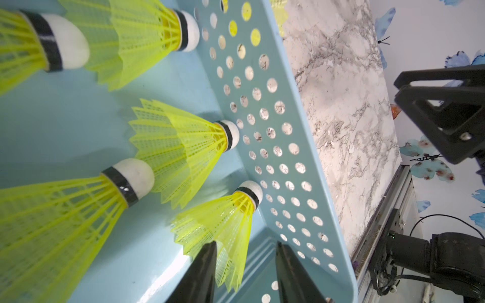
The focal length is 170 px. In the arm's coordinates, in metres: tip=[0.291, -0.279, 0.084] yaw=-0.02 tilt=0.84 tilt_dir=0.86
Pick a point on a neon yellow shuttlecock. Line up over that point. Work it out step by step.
Neon yellow shuttlecock: at (43, 270)
Spot straight below the gripper: (215, 234)
Offset right in the picture ~ -0.085 m
Offset up in the picture ~ -0.001 m
Picture right, in the arm's axes = (cos(yaw), sin(yaw)) = (cos(-0.02), sin(-0.02)) = (1.000, -0.020)
Picture up, in the arm's axes = (-sin(yaw), cos(yaw)) = (0.020, 1.000)
Move = offset right * picture right + offset up * picture up = -0.085 * (1.000, -0.020) + (-0.001) * (0.020, 1.000) = (-0.085, 0.001) m
New position = tip + move = (0.291, -0.279) + (-0.085, 0.001) = (0.206, -0.278) m
Distance to move = sqrt((-0.085)**2 + 0.001**2) = 0.085 m
Lined up before the move (within 0.02 m)? 0.085 >= 0.02, so no
